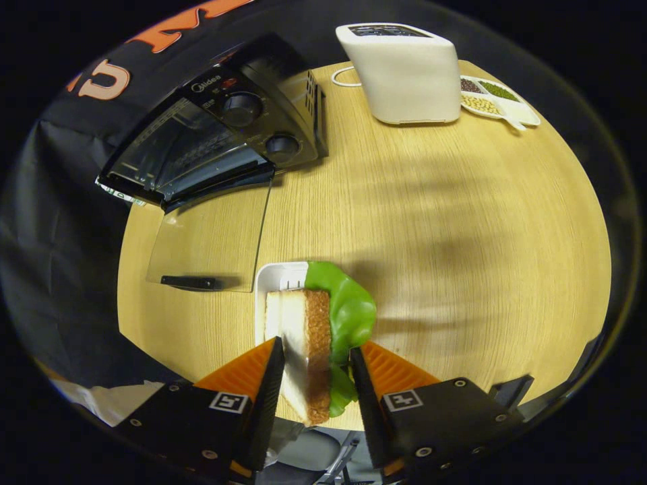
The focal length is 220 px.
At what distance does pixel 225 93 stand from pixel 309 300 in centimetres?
20.0

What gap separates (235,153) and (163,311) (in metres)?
0.36

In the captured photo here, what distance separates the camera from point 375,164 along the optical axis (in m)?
0.25

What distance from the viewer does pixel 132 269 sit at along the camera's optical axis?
1.421 ft

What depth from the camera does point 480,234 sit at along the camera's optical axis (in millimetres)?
181

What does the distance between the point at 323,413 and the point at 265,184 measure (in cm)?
31.1

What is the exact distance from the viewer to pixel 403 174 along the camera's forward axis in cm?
22.9

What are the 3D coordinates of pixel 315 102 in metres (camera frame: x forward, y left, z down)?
(0.258, 0.008, -0.233)

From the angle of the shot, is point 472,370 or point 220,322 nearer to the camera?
point 472,370

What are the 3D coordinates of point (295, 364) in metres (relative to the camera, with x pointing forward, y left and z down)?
(0.119, 0.017, 0.088)

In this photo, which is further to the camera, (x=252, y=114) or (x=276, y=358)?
(x=252, y=114)

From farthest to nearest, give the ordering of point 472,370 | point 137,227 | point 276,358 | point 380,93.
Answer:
point 137,227 → point 380,93 → point 472,370 → point 276,358

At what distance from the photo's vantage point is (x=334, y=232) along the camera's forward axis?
0.791 feet

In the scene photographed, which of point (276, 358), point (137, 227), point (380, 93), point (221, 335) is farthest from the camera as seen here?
point (137, 227)

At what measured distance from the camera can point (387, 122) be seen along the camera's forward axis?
0.24m

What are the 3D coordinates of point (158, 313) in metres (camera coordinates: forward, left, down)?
(0.334, 0.336, 0.163)

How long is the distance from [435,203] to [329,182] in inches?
4.99

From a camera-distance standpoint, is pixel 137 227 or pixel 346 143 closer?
pixel 346 143

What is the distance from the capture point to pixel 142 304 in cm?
37.2

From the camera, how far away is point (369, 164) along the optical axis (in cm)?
24.9

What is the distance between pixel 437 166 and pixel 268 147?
0.19m

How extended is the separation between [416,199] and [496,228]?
0.10 metres

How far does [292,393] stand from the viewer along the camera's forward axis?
117mm
